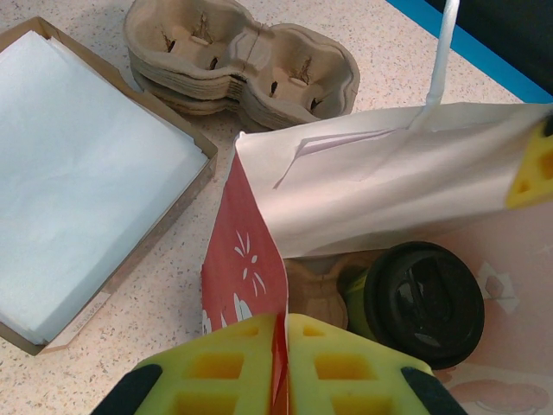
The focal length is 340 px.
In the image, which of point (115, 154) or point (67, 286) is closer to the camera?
point (67, 286)

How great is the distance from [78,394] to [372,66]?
0.490 meters

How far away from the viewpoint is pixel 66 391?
273 mm

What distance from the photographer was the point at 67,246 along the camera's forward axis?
0.923 ft

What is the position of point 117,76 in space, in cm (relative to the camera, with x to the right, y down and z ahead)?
(-15.0, -12.3, 31.3)

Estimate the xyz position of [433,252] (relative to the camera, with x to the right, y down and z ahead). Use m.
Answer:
(0.113, 0.033, 0.242)

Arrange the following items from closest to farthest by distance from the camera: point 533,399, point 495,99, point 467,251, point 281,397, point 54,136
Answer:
point 281,397
point 533,399
point 467,251
point 54,136
point 495,99

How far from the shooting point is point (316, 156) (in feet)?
0.361

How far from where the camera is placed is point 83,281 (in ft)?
0.902

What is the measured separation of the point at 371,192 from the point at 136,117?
0.818 feet

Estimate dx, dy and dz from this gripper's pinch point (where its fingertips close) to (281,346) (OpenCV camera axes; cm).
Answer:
(0.0, -0.2, -1.6)

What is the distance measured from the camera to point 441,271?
0.786 feet

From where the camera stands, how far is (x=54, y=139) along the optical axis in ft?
0.986

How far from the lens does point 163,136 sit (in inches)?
12.58

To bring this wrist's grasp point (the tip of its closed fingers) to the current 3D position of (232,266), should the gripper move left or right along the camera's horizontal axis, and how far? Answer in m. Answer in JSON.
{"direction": "left", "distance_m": 0.018}

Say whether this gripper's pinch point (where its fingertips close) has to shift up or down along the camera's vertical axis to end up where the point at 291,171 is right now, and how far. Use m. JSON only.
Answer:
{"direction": "up", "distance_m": 0.046}

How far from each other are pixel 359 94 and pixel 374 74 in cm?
4.5

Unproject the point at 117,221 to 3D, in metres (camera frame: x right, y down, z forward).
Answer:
(-0.141, 0.013, 0.296)

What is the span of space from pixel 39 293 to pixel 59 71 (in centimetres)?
20.1

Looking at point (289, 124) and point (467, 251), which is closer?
point (467, 251)

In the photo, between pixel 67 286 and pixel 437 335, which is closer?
pixel 437 335

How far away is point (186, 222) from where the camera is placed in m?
0.336

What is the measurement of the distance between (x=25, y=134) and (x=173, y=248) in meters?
0.164

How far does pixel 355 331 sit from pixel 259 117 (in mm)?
205

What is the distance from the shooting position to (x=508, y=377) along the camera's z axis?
0.749 feet

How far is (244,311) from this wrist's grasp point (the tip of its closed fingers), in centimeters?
3.3

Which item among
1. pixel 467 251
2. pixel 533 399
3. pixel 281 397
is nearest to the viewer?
pixel 281 397
